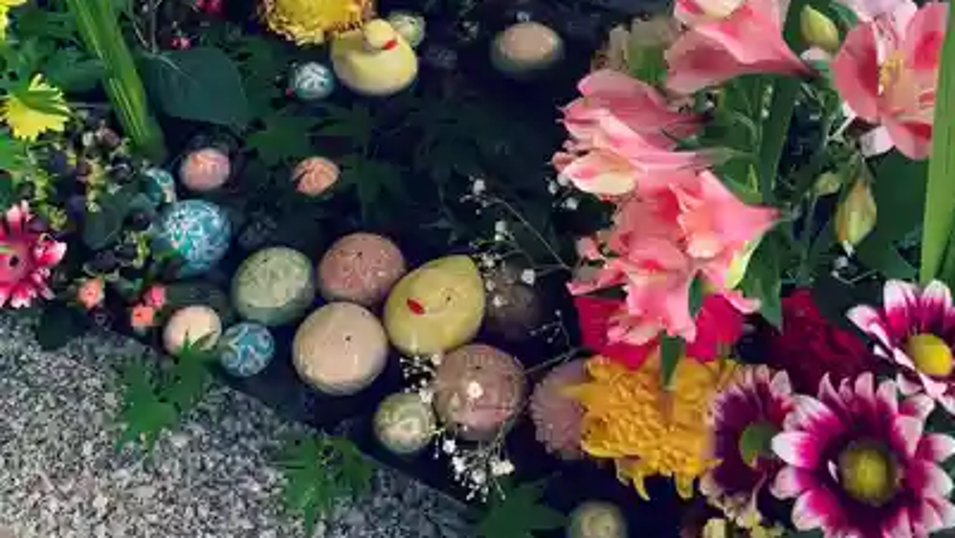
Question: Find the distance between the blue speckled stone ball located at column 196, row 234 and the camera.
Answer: About 5.6 feet.

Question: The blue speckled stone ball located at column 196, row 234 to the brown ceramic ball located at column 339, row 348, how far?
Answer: About 0.5 feet.

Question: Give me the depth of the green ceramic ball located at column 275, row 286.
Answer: About 5.5 feet.

